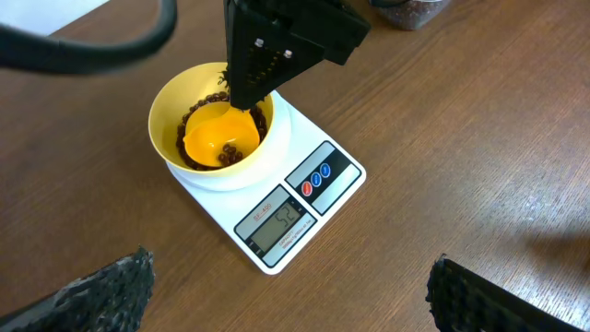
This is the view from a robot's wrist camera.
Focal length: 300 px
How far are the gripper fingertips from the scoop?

19.2 cm

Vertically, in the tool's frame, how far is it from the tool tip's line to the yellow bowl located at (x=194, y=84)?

1.2 cm up

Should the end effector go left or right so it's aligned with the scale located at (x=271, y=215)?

left

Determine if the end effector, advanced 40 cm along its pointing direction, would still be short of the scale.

no

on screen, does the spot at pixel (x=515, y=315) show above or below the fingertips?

below

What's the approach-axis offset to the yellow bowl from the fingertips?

24.7 cm

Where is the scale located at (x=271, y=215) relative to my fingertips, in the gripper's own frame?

2.4 cm to the left, then 10.8 cm down, then 18.4 cm forward

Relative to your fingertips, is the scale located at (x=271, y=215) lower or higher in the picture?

higher

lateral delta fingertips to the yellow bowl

10.6 cm to the left

